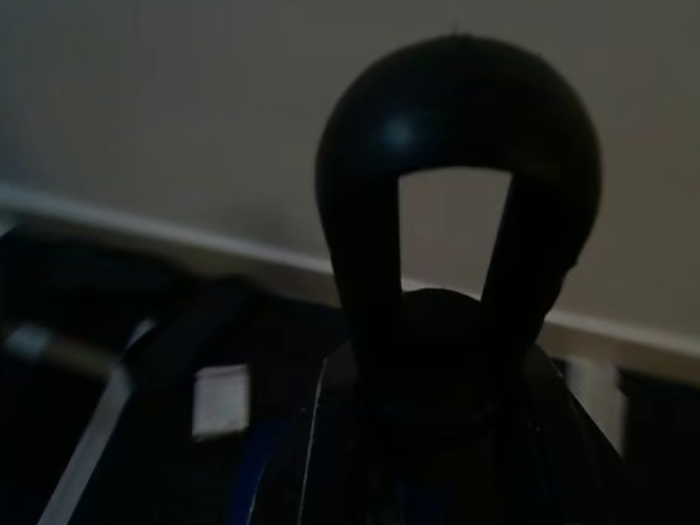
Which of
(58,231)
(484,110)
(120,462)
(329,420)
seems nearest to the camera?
(484,110)

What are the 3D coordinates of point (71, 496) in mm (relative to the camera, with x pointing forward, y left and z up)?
(688, 322, -271)

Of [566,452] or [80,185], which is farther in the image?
[80,185]

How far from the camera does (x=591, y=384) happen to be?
2.380 ft

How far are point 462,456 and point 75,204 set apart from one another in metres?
0.843

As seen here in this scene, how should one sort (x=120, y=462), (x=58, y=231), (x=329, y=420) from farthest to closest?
1. (x=58, y=231)
2. (x=120, y=462)
3. (x=329, y=420)

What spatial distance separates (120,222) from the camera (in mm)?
801

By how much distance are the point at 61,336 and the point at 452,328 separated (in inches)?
32.54

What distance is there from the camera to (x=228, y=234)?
76.8 cm

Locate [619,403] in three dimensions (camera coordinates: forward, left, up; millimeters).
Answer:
(714, -338, -177)

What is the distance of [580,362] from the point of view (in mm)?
739

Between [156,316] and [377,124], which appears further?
[156,316]

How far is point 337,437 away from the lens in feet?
0.232

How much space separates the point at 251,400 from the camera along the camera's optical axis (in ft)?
2.408

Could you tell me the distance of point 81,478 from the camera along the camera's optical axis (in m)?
0.698

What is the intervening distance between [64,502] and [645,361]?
716 mm

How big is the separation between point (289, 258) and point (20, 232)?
17.01 inches

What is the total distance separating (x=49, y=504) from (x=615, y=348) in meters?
0.694

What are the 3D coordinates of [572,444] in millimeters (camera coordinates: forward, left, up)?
(67, -26, -22)

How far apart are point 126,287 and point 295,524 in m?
0.791

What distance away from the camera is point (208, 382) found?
0.736 metres

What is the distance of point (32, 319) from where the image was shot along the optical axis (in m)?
0.809

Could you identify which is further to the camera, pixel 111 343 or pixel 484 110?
pixel 111 343
